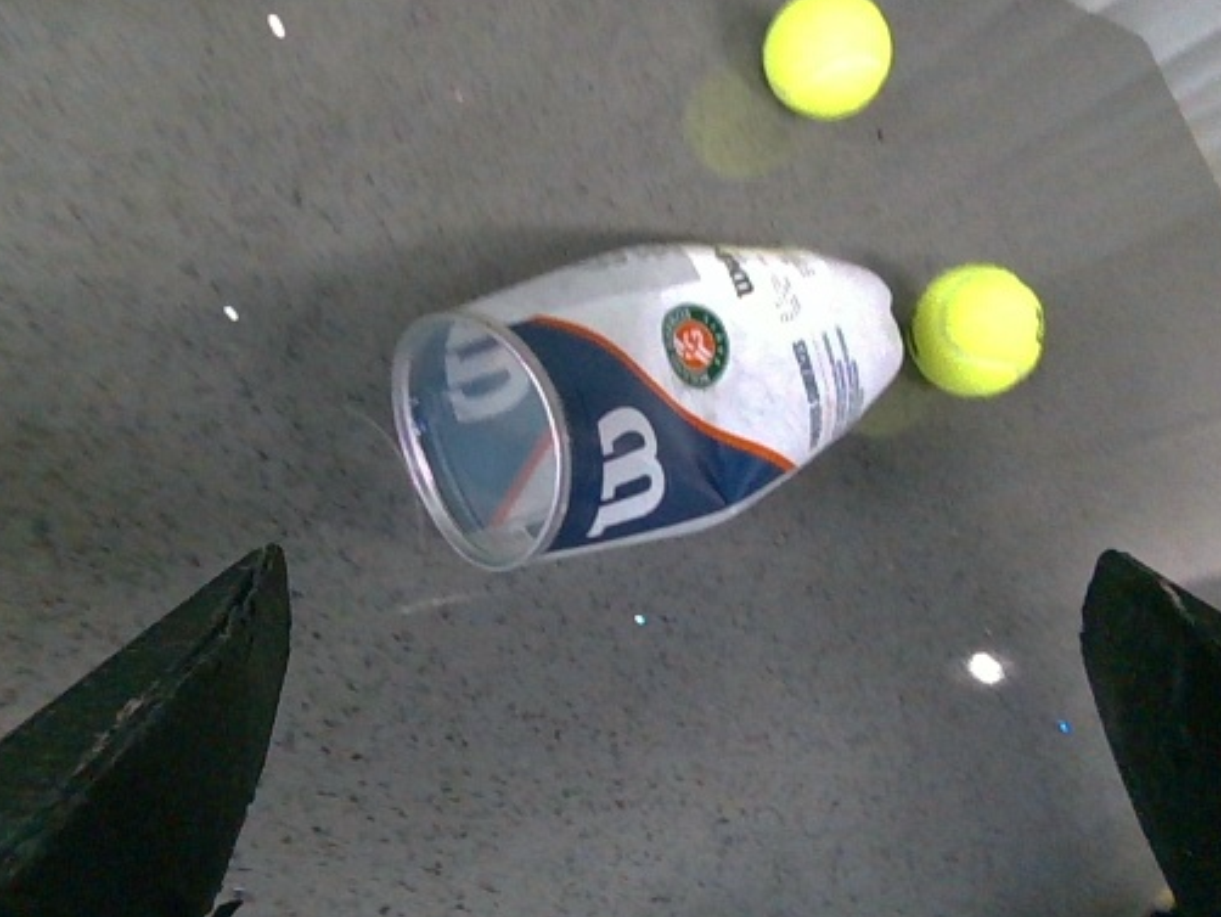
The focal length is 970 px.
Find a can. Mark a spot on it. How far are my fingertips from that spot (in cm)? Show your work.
Where the fingertips would meet: at (672, 590), depth: about 10.2 cm
Can: at (623, 397), depth: about 28.0 cm
Forward = object depth - fingertip depth = 28.0 - 10.2 = 17.8 cm
Right of the fingertips: about 0.2 cm
Down from the fingertips: about -1.8 cm
Straight-line distance = sqrt(forward^2 + right^2 + down^2) = sqrt(17.8^2 + 0.2^2 + (-1.8)^2) = 17.9 cm
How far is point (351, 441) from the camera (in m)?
0.304
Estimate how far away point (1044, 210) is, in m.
0.738
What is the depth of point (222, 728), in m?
0.084
